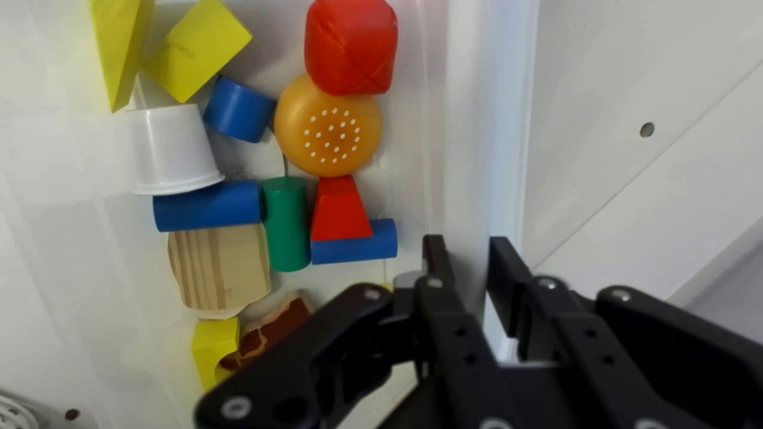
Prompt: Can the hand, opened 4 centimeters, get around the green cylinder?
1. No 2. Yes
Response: 2

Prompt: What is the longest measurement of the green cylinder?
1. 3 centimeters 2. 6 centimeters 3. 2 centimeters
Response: 2

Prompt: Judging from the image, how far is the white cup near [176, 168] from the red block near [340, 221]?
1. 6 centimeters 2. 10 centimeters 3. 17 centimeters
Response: 2

